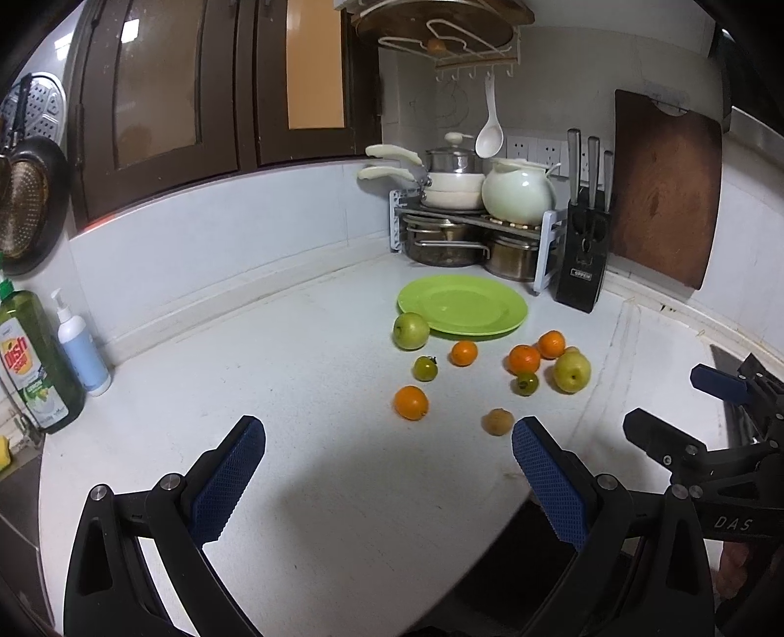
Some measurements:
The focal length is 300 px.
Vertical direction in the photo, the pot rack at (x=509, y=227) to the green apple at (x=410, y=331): down.
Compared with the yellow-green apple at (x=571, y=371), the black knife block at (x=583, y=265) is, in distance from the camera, farther.
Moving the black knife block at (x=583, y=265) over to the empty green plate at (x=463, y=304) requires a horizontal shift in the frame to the left.
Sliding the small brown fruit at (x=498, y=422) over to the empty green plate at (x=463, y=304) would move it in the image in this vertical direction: up.
